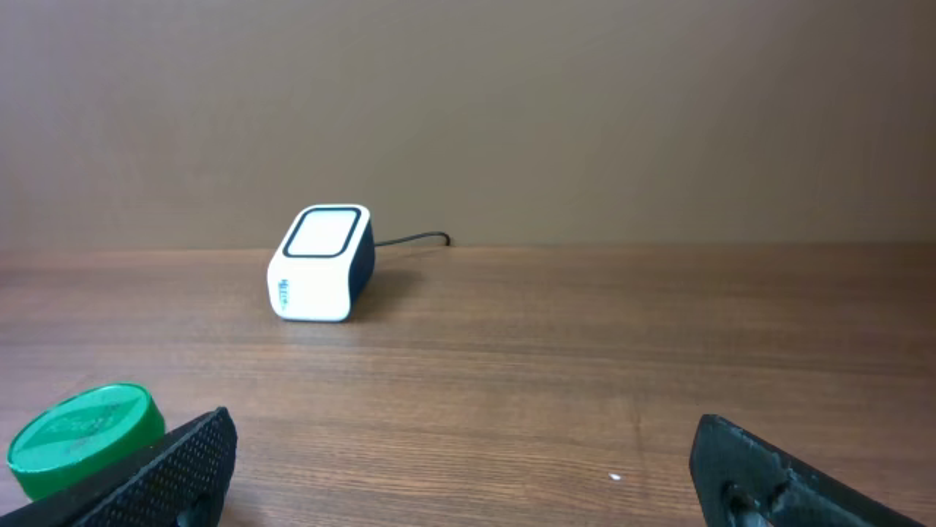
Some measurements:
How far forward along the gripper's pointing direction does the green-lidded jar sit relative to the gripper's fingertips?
4.7 in ahead.
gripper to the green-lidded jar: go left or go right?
The green-lidded jar? left.
